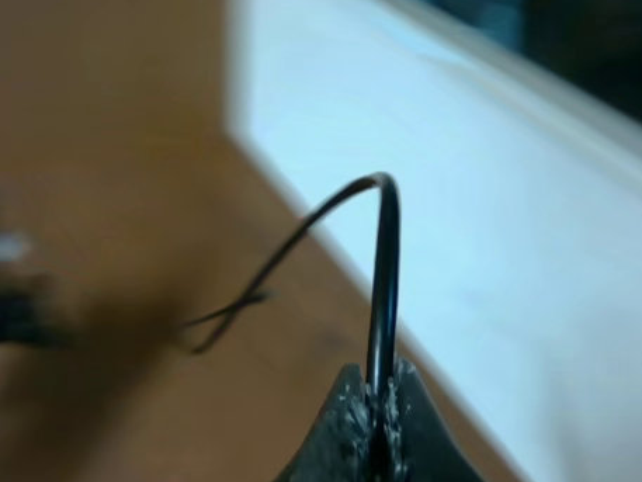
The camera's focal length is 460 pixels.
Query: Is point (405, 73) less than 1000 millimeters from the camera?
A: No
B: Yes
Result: B
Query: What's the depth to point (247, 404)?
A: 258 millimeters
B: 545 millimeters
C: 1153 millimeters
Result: B
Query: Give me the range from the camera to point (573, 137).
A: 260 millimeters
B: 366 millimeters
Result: B
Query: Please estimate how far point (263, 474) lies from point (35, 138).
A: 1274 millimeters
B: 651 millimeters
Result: B
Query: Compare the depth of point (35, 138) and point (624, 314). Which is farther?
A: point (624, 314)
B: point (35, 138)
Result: B
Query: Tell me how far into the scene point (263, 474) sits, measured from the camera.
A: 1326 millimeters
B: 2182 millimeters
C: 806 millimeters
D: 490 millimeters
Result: D
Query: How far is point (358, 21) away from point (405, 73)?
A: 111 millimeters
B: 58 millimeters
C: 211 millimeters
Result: A
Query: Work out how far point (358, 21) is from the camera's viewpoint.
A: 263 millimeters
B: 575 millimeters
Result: B
